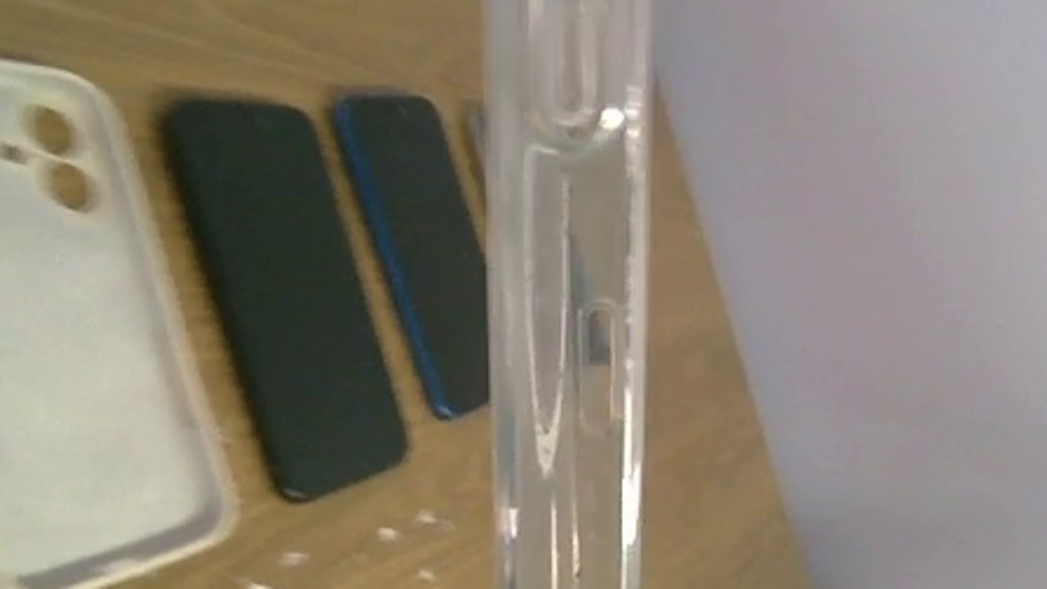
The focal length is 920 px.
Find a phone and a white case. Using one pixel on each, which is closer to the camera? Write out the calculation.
Phone: at (245, 158), depth ≈ 33.1 cm
White case: at (36, 310), depth ≈ 25.8 cm
Compare the depths: 25.8 < 33.1
Answer: white case
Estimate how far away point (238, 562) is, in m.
0.301
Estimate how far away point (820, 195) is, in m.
0.750
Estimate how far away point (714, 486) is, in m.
0.644
